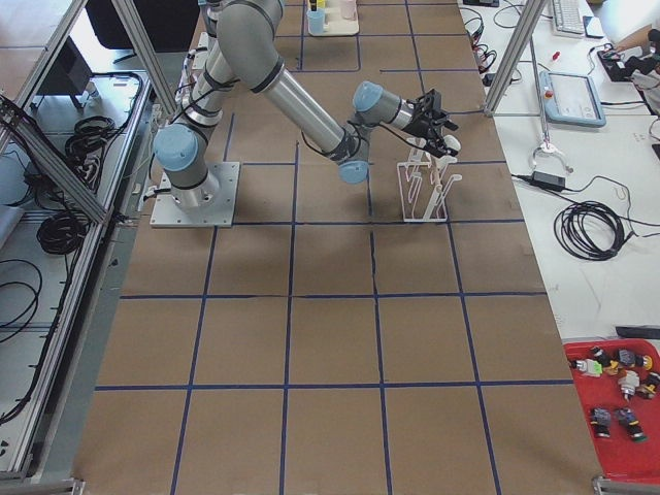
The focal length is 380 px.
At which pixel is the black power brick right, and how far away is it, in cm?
(550, 180), 132.5 cm
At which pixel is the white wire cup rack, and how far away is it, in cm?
(421, 201), 120.6 cm
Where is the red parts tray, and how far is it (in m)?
(618, 380), 1.000 m
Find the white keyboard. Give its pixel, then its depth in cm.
(570, 22), 176.2 cm
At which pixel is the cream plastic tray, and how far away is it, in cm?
(337, 24), 169.6 cm
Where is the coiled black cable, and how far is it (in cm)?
(589, 231), 123.3 cm
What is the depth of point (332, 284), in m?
1.08
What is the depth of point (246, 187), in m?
1.26
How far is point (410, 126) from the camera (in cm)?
101.3
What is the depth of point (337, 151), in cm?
94.4
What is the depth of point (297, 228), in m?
1.17
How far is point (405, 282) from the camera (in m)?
1.08
